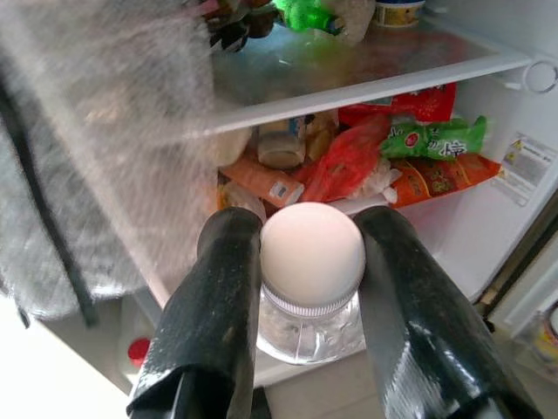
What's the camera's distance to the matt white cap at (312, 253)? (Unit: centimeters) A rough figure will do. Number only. 9
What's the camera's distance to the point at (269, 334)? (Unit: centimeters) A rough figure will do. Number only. 11
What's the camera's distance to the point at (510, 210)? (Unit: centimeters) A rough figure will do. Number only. 58
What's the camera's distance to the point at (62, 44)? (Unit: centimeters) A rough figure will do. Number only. 21
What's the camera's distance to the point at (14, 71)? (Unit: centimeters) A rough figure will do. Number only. 20
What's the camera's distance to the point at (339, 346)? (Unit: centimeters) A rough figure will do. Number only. 12
